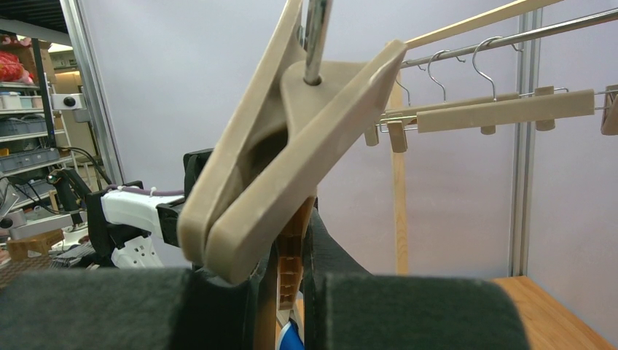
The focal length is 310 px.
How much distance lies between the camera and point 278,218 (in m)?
0.071

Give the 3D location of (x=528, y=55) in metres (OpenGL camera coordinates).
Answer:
(0.505, 0.266, -0.703)

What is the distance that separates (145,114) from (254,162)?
80.4 cm

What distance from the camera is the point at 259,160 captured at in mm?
80

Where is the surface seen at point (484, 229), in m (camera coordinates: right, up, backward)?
(0.474, -0.148, -0.824)

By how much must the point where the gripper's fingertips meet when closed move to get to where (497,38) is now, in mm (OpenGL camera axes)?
(238, 184, -228)

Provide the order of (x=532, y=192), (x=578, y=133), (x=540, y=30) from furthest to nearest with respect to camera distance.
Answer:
(x=532, y=192) > (x=578, y=133) > (x=540, y=30)

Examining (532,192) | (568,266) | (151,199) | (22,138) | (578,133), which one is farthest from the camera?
(22,138)

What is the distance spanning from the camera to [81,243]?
3.182 feet

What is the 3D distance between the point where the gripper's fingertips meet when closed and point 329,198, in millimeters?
666

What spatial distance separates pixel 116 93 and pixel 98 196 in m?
0.339

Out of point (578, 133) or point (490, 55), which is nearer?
point (578, 133)

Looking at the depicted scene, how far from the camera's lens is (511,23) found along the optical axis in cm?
68.5

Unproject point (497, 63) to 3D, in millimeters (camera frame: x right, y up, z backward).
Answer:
(451, 258, -732)

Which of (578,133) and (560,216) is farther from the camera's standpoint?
(560,216)

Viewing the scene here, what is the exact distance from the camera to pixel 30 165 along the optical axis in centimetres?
350.2

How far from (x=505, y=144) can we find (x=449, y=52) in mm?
448

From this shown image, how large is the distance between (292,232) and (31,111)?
487.0 centimetres

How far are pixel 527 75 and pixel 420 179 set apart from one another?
0.335 meters

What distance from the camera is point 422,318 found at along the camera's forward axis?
1.20 inches

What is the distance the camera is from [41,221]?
74.7 cm

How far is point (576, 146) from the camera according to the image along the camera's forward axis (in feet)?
2.059

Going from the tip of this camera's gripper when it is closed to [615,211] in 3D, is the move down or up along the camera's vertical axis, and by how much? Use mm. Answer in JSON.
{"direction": "down", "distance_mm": 49}

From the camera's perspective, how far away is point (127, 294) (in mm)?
32

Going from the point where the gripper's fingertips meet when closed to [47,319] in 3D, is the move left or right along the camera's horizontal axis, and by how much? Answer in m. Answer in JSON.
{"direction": "left", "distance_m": 0.019}

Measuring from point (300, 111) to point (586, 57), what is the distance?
2.493ft
